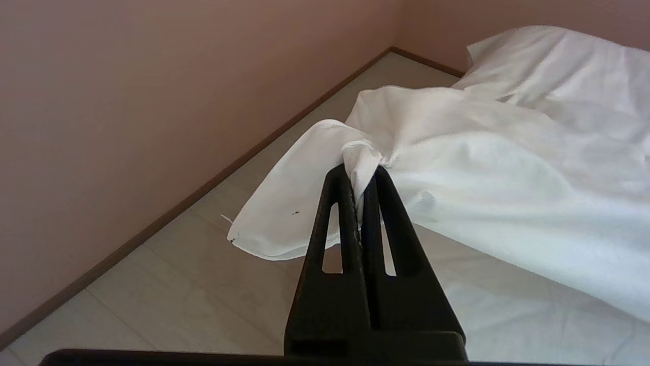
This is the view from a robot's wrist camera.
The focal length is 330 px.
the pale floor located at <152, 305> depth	963 mm
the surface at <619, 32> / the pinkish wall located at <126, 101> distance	2280 mm
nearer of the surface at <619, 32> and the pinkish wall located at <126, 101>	the pinkish wall located at <126, 101>
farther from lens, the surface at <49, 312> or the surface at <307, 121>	the surface at <307, 121>
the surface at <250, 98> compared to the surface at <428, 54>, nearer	the surface at <250, 98>
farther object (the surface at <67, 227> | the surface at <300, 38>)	the surface at <300, 38>
